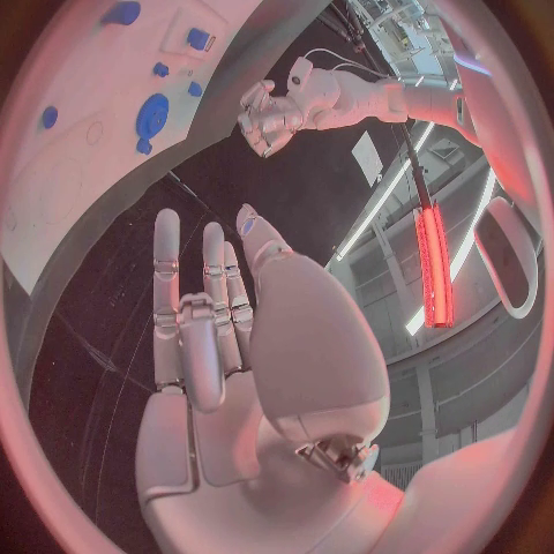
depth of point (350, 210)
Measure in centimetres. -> 111cm
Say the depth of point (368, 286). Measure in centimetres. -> 272cm
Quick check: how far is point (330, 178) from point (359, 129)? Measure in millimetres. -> 400mm
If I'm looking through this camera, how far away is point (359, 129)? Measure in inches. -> 33in
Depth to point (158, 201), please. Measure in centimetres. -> 74cm
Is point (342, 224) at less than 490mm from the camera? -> no
